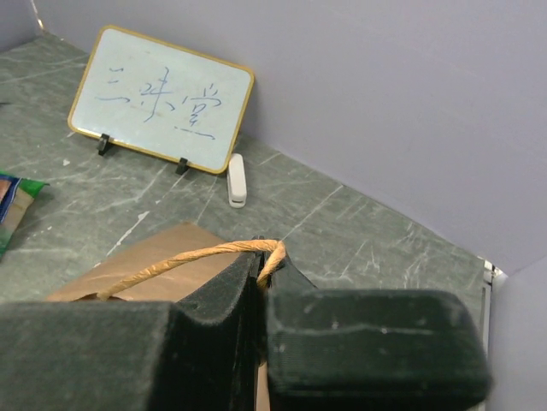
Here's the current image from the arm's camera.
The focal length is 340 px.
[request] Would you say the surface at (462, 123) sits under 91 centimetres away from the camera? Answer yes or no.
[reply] yes
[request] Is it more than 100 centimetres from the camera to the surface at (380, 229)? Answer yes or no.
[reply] no
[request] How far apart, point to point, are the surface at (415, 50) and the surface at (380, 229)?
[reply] ~32.7 centimetres
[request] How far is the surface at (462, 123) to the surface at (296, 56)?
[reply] roughly 29.4 centimetres
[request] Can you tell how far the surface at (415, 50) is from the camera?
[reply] 48.4 centimetres, roughly.
